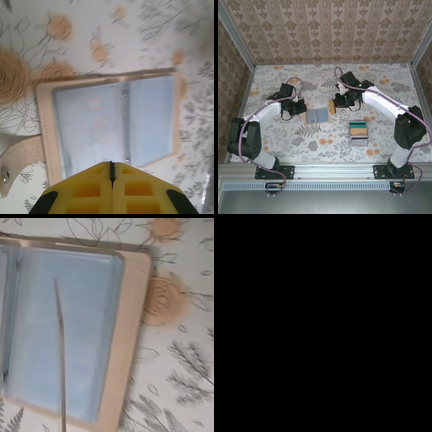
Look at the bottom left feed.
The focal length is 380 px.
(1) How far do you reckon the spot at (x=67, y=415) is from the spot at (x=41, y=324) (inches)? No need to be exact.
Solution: About 2 in
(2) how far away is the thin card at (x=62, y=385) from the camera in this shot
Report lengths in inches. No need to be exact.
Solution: About 9 in
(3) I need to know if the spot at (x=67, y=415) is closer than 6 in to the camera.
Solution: No
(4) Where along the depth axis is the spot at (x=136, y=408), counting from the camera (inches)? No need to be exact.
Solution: About 9 in
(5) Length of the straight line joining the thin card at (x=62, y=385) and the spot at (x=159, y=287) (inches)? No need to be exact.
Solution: About 3 in
